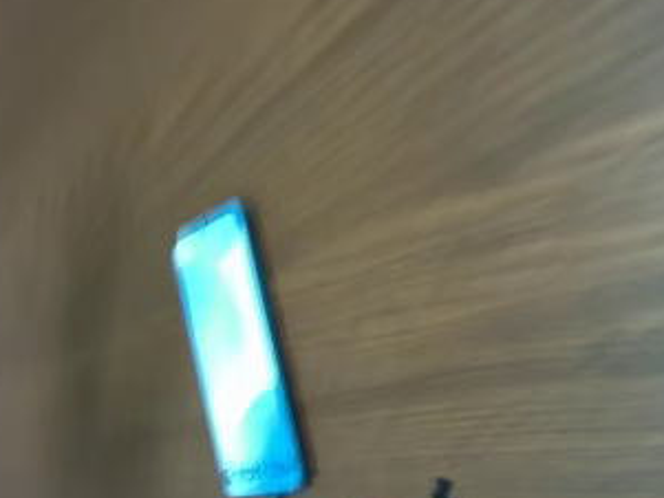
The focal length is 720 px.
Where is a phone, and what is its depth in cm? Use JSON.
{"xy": [212, 256], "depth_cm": 40.4}
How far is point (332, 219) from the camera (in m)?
0.353
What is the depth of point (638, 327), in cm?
25.7
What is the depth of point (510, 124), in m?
0.283
